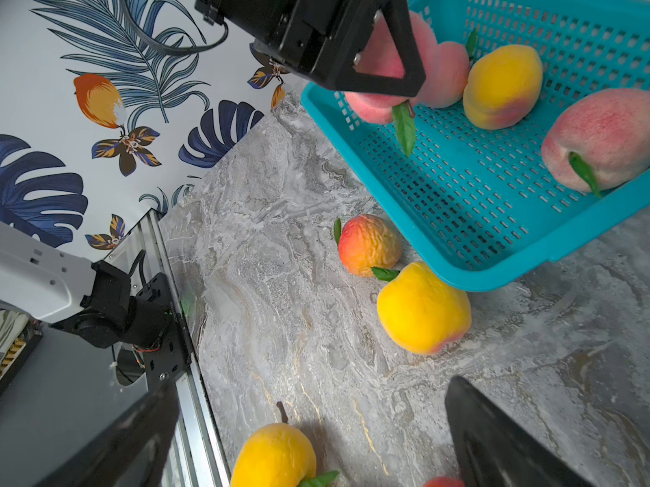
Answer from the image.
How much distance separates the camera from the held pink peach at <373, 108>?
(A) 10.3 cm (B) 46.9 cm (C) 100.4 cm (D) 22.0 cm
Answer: (D) 22.0 cm
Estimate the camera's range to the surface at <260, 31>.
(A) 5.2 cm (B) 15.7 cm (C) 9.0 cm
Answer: (B) 15.7 cm
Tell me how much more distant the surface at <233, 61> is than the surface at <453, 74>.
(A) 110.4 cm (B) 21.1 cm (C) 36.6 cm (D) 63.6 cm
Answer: (B) 21.1 cm
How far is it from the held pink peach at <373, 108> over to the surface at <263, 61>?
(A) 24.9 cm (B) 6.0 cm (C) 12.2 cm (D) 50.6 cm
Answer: (D) 50.6 cm
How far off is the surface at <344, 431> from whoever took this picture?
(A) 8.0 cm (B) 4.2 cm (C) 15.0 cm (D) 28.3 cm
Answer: (D) 28.3 cm
